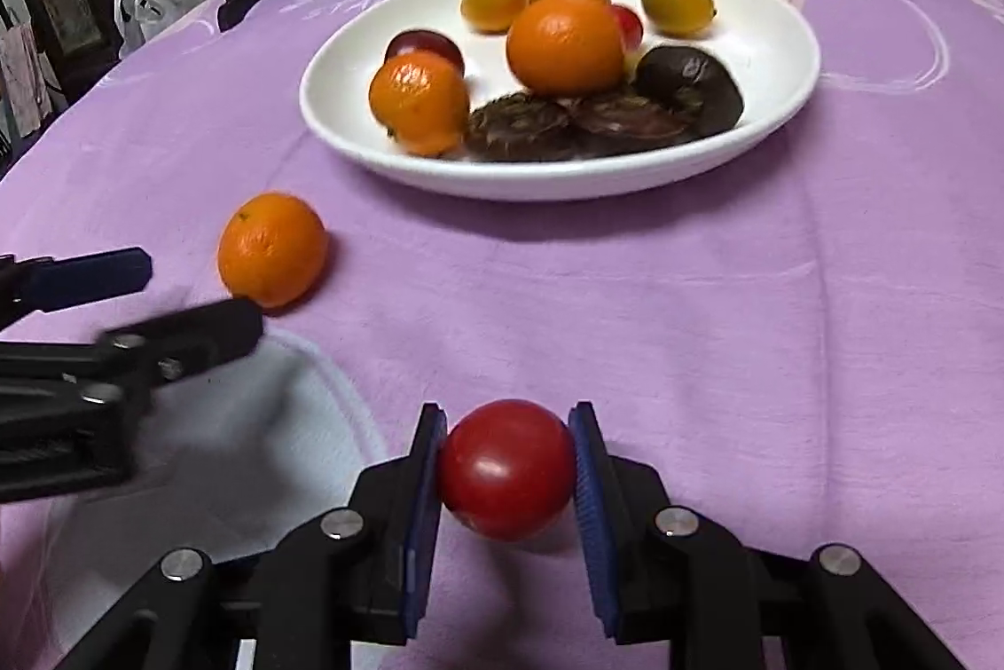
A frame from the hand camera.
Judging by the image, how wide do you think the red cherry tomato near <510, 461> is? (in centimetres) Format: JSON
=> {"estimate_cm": 2.9}
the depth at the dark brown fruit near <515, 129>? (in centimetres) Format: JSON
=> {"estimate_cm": 19.3}
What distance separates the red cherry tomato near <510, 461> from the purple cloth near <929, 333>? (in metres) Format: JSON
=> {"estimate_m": 0.139}
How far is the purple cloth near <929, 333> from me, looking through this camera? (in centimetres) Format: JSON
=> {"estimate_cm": 13.6}
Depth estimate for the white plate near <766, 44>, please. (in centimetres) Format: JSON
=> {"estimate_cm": 23.9}
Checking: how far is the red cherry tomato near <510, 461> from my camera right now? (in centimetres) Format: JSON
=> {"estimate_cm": 10.1}
